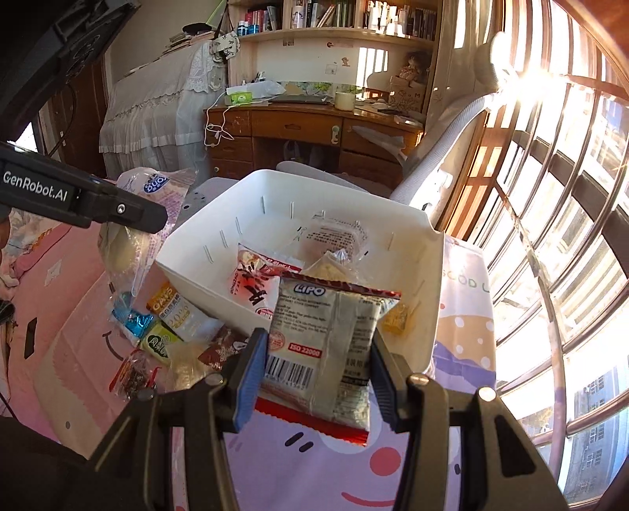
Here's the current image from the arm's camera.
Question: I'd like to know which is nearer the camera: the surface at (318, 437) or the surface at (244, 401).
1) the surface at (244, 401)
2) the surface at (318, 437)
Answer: 1)

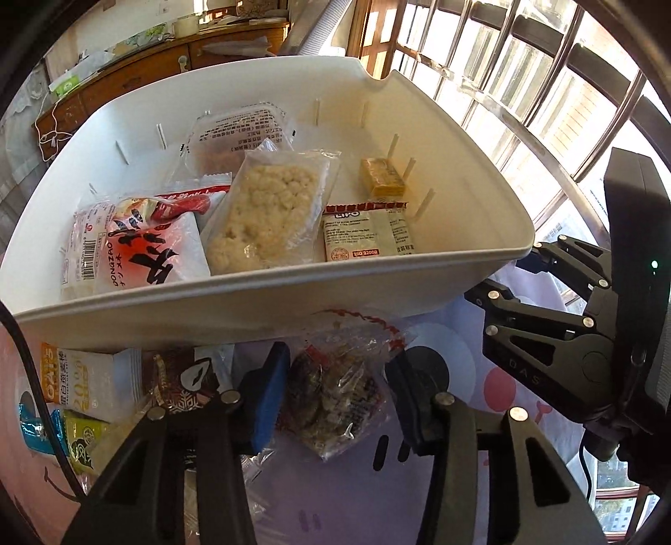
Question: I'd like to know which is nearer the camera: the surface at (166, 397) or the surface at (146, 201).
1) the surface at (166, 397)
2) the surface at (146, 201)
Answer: 1)

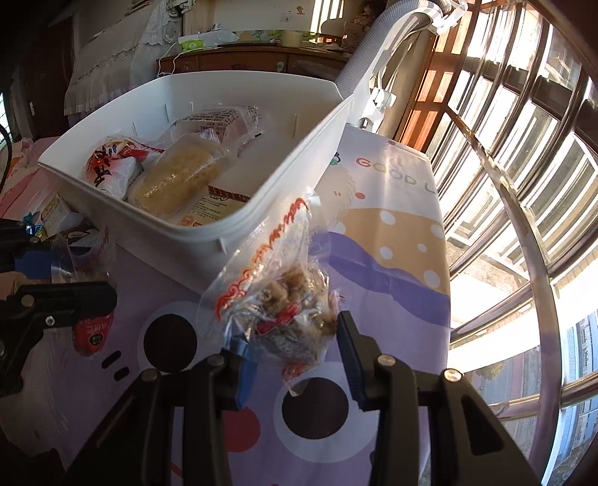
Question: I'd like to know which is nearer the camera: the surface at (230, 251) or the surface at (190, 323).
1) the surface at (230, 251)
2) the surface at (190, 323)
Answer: 1)

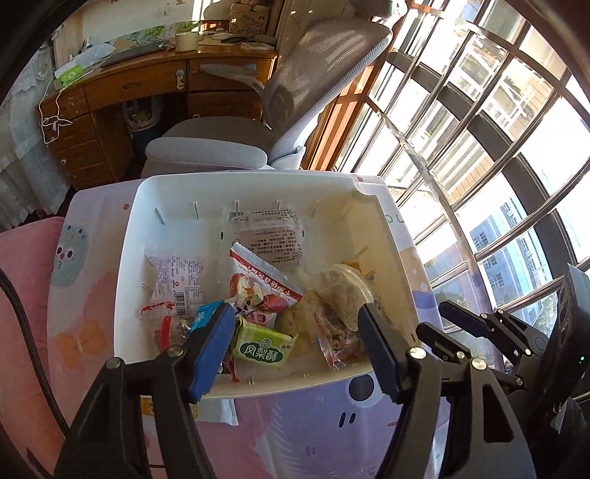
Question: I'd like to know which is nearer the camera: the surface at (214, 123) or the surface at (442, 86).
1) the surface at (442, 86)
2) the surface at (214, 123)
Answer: 1)

